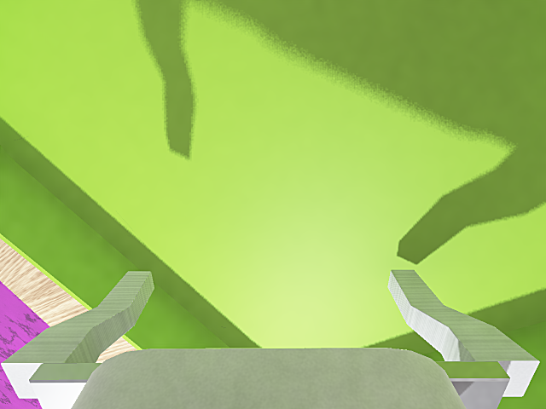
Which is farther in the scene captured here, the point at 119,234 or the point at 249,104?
the point at 119,234

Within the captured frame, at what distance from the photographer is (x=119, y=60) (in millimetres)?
131

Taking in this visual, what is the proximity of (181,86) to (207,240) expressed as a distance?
80 millimetres

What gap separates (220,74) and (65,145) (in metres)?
0.104

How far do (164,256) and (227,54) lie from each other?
123 mm

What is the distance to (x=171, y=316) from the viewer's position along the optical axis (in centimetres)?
19.9

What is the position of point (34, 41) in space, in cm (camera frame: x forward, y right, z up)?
(13.9, -10.8, 7.4)

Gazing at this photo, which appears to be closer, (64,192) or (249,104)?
(249,104)

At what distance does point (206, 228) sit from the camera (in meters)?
0.164

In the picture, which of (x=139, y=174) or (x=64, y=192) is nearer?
(x=139, y=174)

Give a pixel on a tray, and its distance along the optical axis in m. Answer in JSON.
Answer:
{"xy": [281, 164], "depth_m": 0.131}

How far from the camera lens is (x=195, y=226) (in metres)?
0.166

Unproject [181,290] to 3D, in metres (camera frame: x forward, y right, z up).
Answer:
(0.199, -0.059, -0.056)

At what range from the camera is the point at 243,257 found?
0.166m

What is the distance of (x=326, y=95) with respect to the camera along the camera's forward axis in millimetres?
112

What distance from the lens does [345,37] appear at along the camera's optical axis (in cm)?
10.1

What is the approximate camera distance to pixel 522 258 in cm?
11.9

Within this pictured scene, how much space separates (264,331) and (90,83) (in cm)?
16.5
